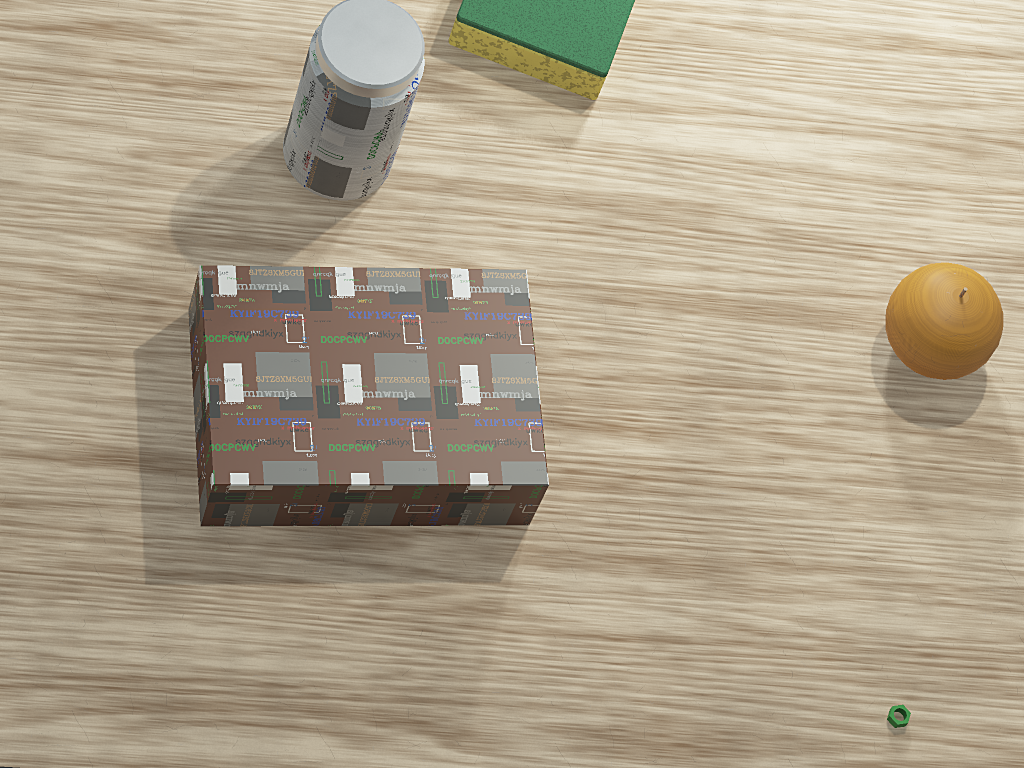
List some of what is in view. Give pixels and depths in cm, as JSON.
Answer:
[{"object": "nut", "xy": [903, 712], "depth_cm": 228.5}]

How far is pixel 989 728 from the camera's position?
2.296 metres

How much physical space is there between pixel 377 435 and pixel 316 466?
0.150 feet

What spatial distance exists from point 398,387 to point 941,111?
0.495 meters

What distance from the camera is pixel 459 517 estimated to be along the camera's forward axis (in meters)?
2.273

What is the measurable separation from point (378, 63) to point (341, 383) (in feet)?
0.674

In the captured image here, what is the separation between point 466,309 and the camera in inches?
89.90

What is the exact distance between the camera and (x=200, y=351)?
225.4 cm

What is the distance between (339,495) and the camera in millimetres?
2224

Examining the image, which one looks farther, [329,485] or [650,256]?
[650,256]

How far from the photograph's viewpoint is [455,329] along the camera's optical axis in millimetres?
2275

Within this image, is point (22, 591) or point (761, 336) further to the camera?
point (761, 336)

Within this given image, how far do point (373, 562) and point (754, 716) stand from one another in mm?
263

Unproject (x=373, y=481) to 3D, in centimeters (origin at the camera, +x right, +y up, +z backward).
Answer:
(-8.7, -6.1, -221.6)

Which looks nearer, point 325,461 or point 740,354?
point 325,461

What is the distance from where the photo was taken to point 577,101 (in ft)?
8.030

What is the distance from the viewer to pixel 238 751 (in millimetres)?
2187

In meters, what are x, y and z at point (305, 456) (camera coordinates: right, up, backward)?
(-0.129, -0.045, -2.214)
